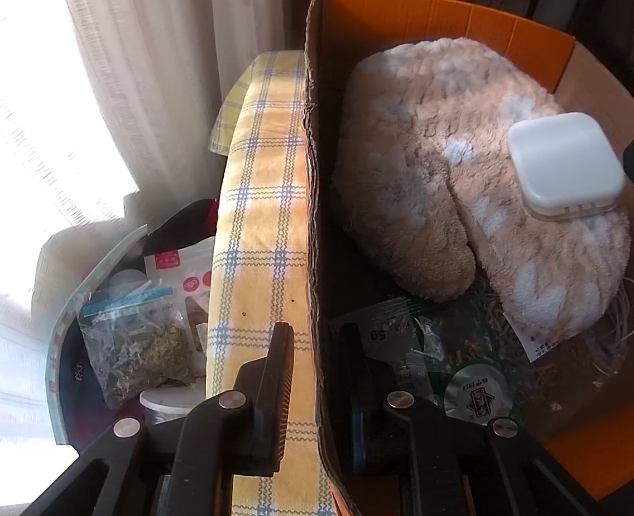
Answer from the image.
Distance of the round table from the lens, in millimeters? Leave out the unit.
not visible
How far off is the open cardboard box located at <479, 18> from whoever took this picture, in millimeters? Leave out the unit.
207
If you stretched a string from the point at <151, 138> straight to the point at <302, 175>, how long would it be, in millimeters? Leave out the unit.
241
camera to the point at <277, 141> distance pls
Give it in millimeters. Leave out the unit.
265
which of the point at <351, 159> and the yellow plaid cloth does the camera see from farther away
yellow plaid cloth
